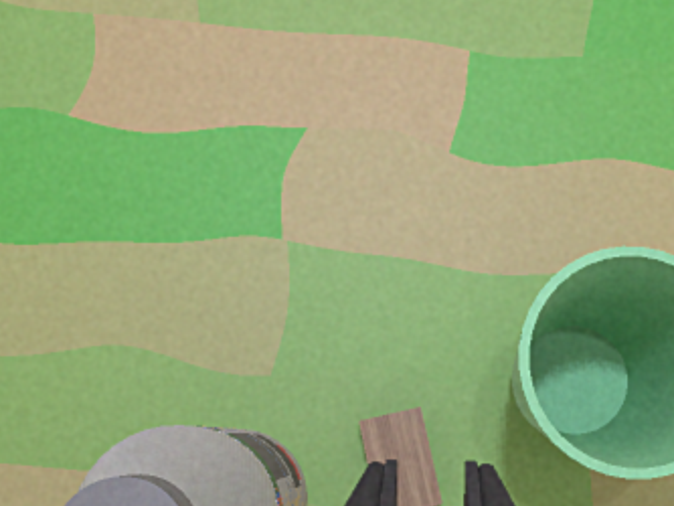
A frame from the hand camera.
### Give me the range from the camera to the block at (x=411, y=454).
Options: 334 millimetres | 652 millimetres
334 millimetres

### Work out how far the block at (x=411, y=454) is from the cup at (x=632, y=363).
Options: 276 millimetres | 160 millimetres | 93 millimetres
93 millimetres

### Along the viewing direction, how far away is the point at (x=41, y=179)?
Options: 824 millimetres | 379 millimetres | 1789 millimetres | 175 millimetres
379 millimetres

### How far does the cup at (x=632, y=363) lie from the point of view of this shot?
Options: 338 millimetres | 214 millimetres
338 millimetres

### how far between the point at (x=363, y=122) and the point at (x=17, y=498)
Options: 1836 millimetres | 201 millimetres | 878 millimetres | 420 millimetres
201 millimetres

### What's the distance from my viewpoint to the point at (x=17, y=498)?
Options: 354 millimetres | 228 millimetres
354 millimetres

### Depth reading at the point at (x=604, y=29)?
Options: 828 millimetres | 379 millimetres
379 millimetres

